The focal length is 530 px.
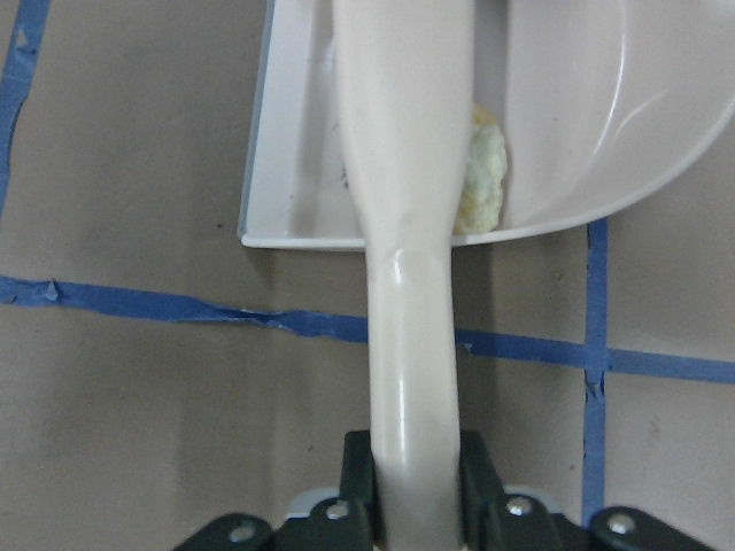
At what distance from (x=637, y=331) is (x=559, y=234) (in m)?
0.054

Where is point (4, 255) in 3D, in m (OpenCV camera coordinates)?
(-0.126, -0.008, 0.183)

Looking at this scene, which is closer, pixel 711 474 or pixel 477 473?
pixel 477 473

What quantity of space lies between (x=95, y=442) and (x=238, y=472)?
4.9 centimetres

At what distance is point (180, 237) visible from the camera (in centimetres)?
19.6

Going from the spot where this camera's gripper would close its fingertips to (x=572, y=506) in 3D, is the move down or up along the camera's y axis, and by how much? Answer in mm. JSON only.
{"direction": "down", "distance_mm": 34}

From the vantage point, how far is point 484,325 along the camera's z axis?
0.215m

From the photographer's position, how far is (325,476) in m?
0.193

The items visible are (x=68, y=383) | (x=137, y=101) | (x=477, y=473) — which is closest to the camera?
(x=477, y=473)

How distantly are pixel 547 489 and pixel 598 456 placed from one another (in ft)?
0.087

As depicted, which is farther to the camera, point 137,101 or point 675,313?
point 675,313

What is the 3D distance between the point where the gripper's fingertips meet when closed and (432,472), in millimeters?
29

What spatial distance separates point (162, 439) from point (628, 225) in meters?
0.210

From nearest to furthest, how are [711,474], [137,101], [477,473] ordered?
[477,473] → [137,101] → [711,474]

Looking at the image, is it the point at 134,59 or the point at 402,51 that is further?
the point at 134,59

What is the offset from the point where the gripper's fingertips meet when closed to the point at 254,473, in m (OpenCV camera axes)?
(-0.054, 0.012, 0.028)

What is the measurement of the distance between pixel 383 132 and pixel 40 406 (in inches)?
5.69

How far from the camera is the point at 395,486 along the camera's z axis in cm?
13.2

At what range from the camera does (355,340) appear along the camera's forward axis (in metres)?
0.202

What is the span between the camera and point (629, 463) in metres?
0.220

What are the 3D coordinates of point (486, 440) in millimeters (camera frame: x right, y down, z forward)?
(45, 64, 208)

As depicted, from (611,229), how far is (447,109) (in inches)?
4.91

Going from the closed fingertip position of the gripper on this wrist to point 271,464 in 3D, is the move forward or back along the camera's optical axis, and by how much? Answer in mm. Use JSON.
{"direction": "forward", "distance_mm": 30}

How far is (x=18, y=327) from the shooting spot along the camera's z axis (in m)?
0.180

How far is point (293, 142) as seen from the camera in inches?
8.23

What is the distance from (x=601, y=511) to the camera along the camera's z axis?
0.111m

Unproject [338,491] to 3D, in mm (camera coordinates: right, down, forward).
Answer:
(-8, 50, 125)
